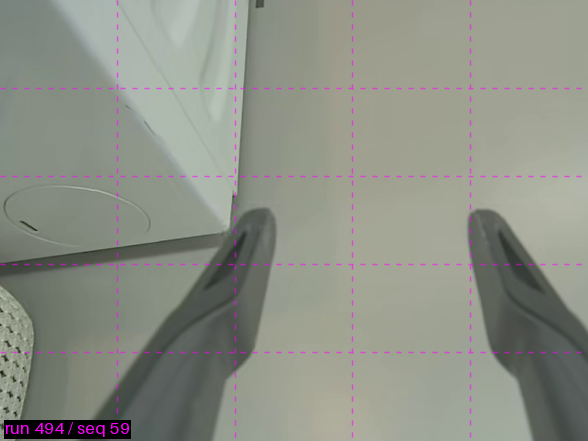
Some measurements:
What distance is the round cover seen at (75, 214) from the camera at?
approx. 41.5 cm
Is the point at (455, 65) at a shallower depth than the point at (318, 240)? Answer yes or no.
no
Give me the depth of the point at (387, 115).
approx. 52.2 cm
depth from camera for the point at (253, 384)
approx. 40.5 cm
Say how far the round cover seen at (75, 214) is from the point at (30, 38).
approx. 17.0 cm
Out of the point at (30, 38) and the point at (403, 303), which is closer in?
the point at (30, 38)
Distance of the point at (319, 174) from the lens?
approx. 50.1 cm
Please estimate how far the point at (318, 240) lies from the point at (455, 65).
approx. 26.3 cm
